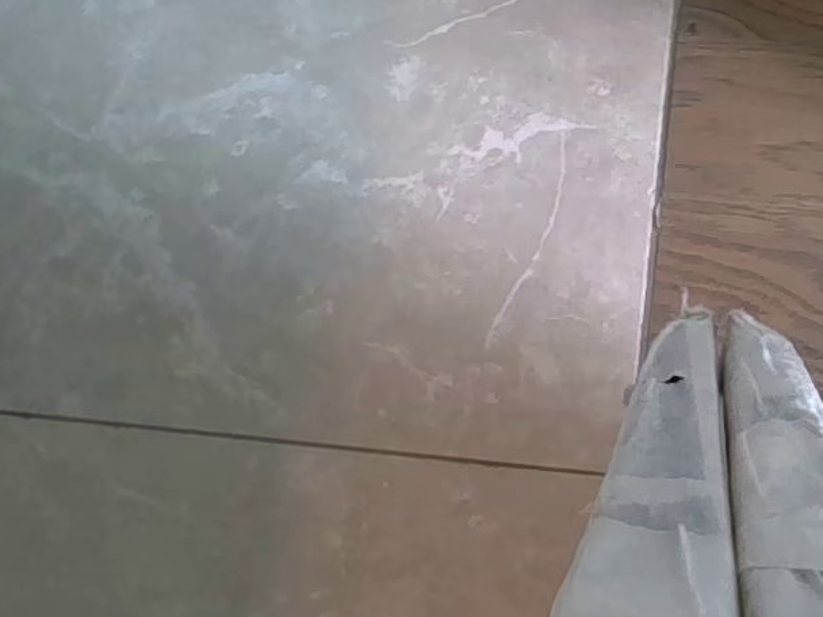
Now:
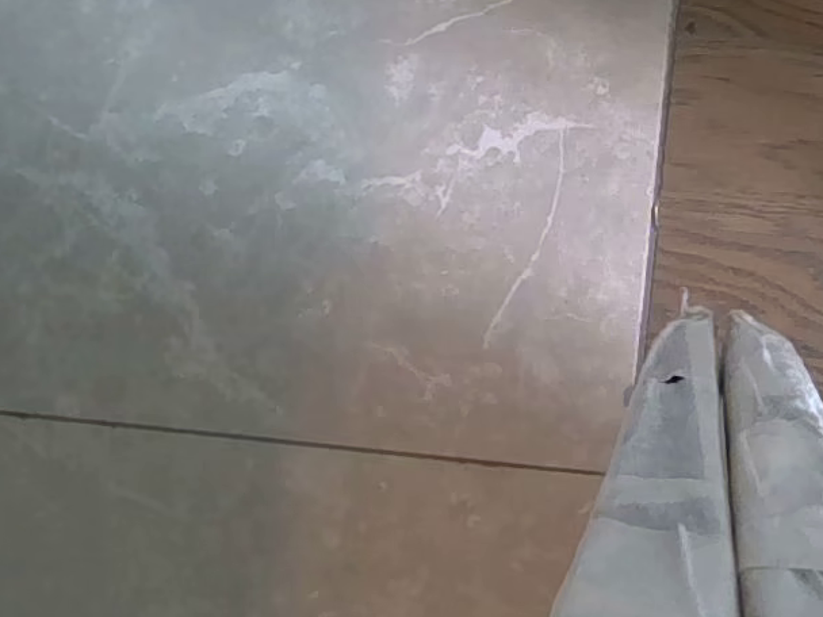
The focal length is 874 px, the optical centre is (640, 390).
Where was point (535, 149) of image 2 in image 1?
[536, 150]
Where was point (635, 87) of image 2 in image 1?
[636, 88]
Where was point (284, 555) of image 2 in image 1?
[286, 555]
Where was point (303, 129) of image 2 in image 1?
[306, 130]
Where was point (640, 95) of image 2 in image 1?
[642, 96]
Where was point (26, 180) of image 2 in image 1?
[29, 181]
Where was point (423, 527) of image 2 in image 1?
[424, 527]
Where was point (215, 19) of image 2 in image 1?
[218, 20]
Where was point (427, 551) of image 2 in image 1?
[428, 551]
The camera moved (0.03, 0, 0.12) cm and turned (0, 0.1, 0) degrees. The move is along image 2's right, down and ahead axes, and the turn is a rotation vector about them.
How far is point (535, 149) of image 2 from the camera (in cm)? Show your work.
In image 1: (536, 150)
Lens distortion: small
Without the rotation = (536, 150) rotated by (0, -0.1, 0) degrees = (534, 150)
Parallax in x = 534 - 535 = -1 px, too small to triangulate
Depth by eye ≈ 58.3 cm
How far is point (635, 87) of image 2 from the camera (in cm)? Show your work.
In image 1: (636, 88)
Lens distortion: small
Without the rotation = (636, 88) rotated by (0, -0.1, 0) degrees = (634, 88)
Parallax in x = 634 - 635 = -1 px, too small to triangulate
Depth by eye ≈ 58.2 cm
